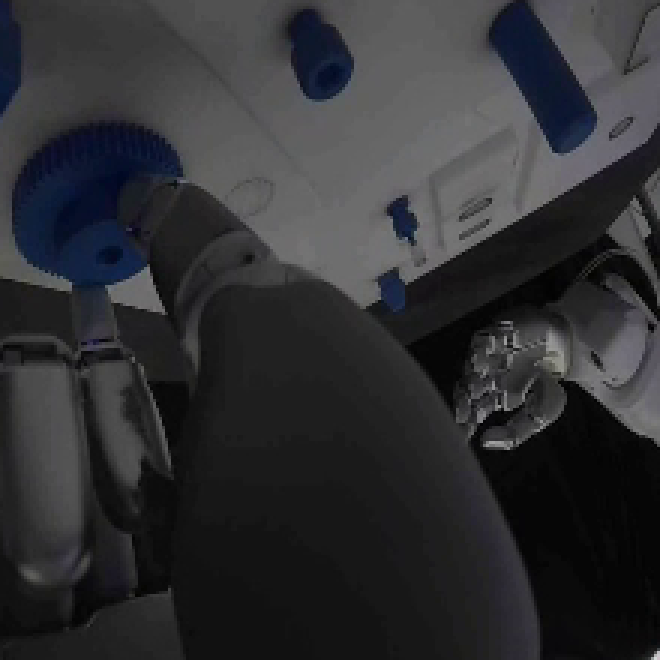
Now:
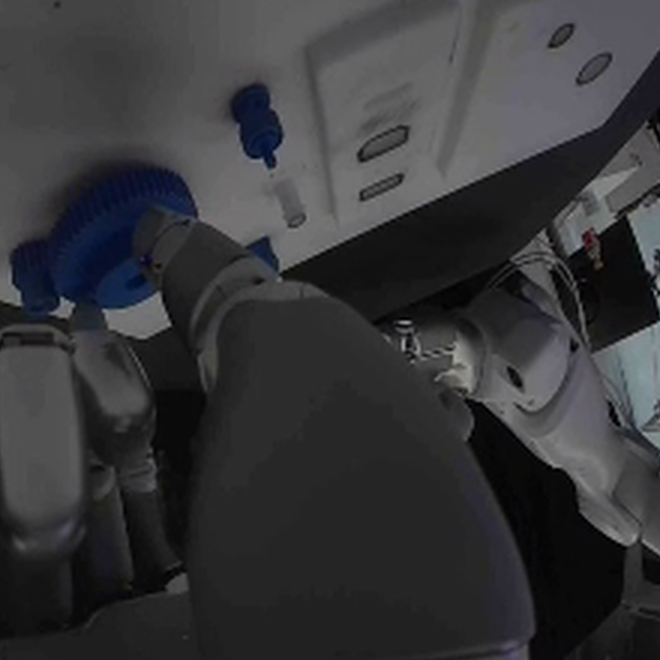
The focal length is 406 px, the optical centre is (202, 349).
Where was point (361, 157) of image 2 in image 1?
[461, 217]
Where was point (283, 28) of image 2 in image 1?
[419, 171]
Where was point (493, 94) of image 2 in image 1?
[546, 163]
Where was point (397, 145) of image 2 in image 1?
[484, 207]
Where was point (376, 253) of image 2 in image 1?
[474, 261]
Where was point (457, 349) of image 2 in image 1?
[549, 339]
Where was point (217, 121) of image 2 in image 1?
[379, 217]
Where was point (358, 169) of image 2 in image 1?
[459, 223]
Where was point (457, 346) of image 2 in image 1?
[549, 336]
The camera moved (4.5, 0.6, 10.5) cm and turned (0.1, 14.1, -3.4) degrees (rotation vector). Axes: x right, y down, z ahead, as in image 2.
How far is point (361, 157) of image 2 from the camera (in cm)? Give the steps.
Match in image 1: (461, 217)
Lens distortion: too large to triangulate
Estimated depth ≈ 16.2 cm
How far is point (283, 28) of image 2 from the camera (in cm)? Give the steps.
Match in image 1: (419, 171)
Lens distortion: too large to triangulate
Estimated depth ≈ 10.2 cm
